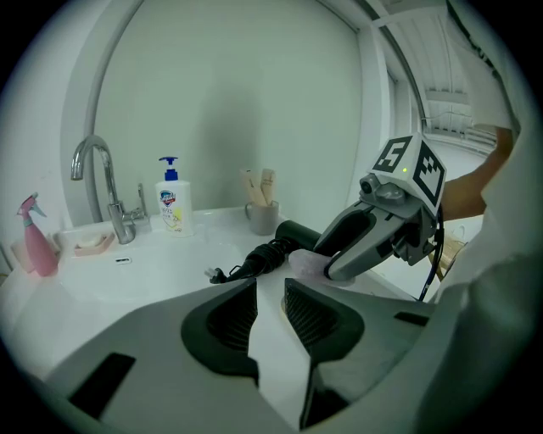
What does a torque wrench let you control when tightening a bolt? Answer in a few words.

How much torque is applied

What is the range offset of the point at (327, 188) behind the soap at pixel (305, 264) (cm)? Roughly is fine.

70

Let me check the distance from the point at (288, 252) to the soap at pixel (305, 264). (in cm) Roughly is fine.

14

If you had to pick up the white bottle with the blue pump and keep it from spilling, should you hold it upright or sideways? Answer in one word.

Upright

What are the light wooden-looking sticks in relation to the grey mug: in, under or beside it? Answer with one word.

In

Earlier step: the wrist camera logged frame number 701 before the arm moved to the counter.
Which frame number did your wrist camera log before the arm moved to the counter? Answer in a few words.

Frame 701

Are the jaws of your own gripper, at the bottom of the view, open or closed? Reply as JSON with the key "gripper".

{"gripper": "open"}

